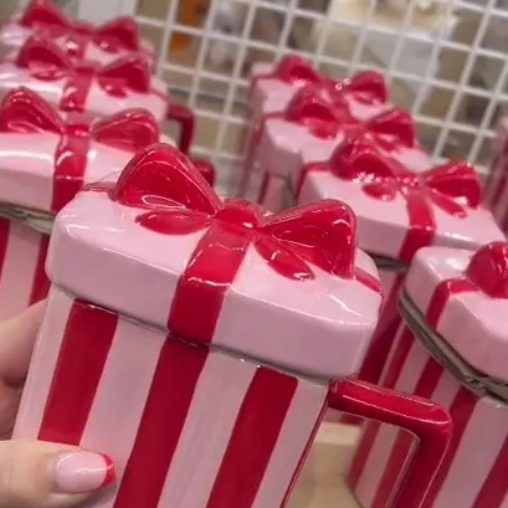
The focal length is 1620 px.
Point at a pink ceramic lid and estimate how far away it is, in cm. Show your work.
Position in the image: (221, 267)
Edge pixels: (60, 215), (375, 317)
Size in the image = √((375 − 60)² + (317 − 215)²) = 331 px
True size ≈ 9.3 cm
Depth = focal length × true size / size in the image = 1620 × 9.3 / 331 = 45.5 cm
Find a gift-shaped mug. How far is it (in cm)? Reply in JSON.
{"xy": [203, 384], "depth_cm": 46.4}
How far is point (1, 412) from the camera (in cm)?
56.7
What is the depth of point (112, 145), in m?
0.580
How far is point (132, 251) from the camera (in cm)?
45.0
